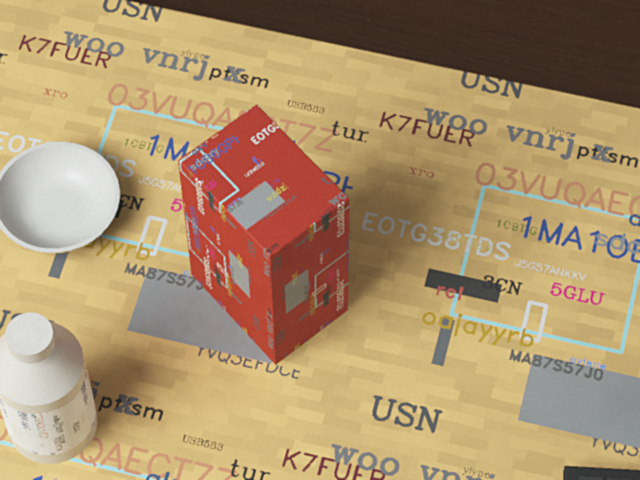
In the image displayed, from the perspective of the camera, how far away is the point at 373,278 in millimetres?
1581

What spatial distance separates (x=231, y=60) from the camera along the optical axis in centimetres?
167.1

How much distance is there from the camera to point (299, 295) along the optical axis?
1.487 m

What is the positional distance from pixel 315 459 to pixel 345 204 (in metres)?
0.192

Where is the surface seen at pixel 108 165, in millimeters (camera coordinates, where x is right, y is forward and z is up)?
(-153, 1598, 54)

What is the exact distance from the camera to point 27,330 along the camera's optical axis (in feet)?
4.620

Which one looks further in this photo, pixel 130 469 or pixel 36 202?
pixel 36 202

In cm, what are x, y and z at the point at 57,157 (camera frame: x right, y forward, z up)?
(-19.1, 161.2, 6.0)

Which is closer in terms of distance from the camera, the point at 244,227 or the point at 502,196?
the point at 244,227

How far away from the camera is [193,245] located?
60.36 inches

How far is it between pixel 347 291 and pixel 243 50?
0.237m

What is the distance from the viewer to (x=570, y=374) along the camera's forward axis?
60.75 inches

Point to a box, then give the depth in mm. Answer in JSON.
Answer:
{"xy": [266, 233], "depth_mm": 1416}

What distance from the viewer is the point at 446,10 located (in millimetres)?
2641

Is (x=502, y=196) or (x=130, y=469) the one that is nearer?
(x=130, y=469)

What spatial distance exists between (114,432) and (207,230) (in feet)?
0.520

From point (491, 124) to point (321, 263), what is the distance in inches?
9.22

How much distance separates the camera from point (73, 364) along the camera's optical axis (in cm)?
143.4
